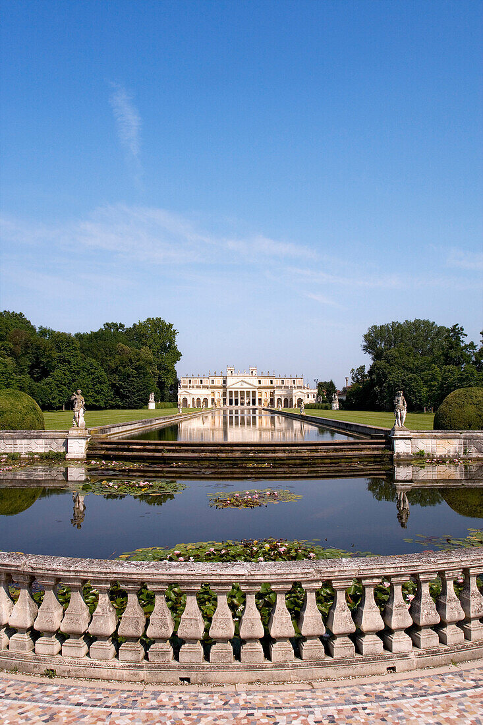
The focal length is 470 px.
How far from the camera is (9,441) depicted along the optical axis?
48.4 ft

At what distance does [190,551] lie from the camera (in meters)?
6.27

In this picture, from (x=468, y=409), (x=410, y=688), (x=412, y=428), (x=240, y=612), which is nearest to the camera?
(x=410, y=688)

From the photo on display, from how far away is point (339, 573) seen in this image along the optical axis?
3.48 metres

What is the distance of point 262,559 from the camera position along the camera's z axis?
229 inches

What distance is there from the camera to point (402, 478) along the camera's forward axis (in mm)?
12570

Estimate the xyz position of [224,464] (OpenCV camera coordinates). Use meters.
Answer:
(-0.51, 3.04, 14.07)

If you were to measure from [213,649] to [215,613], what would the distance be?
25 cm

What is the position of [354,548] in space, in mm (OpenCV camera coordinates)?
(1572, 2597, 6578)

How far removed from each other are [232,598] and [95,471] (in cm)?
923

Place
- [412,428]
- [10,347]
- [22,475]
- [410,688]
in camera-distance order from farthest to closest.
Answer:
[10,347]
[412,428]
[22,475]
[410,688]

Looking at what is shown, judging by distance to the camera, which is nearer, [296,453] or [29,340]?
[296,453]

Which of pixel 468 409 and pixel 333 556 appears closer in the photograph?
pixel 333 556

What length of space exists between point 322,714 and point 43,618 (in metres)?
2.09

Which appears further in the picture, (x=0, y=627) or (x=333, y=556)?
(x=333, y=556)

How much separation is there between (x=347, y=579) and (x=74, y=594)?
2.05 metres

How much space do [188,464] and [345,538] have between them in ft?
25.0

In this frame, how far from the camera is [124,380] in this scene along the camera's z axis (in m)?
59.2

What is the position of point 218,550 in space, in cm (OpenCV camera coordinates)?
(-30, 248, 621)

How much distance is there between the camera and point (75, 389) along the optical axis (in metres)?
51.4

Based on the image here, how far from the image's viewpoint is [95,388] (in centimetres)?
5456

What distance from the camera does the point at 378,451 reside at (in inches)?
591

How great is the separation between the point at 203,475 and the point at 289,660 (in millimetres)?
9586
